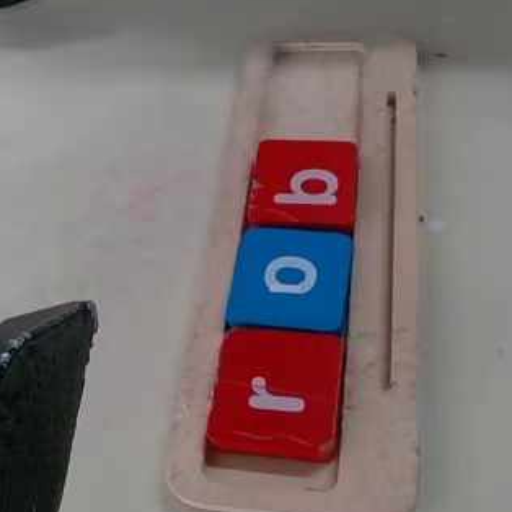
Choose which is longer in real life, the wooden tray seen at column 304, row 90 or the blue tile.
the wooden tray
To bring the blue tile over to the wooden tray seen at column 304, row 90, does the robot need to move it down or up in the image?
up
